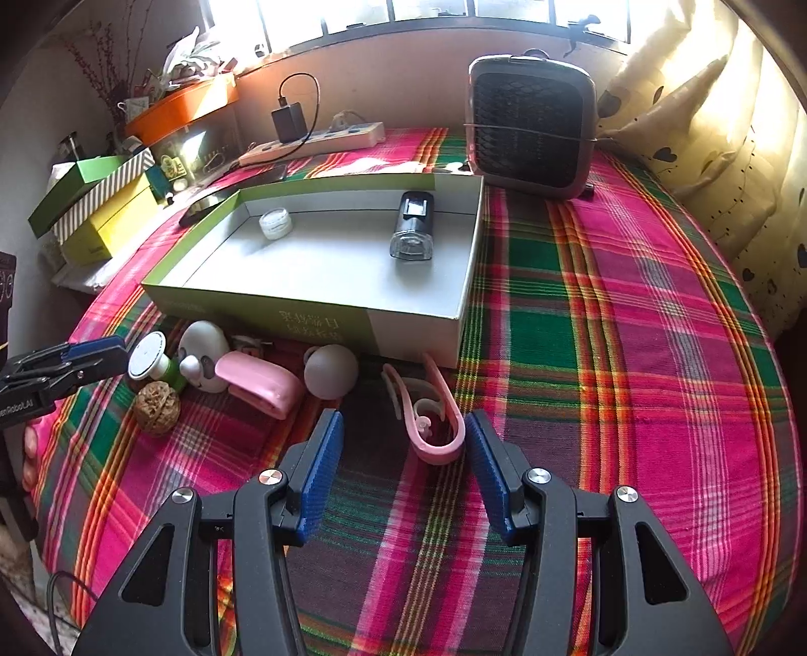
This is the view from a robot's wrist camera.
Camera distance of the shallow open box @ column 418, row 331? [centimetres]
13.0 cm

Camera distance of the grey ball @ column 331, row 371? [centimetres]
13.1 cm

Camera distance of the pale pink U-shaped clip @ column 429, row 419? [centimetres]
12.7 cm

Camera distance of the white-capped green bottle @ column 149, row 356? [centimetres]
13.7 cm

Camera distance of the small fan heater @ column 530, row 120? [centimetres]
19.3 cm

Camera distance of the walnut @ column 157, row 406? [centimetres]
12.8 cm

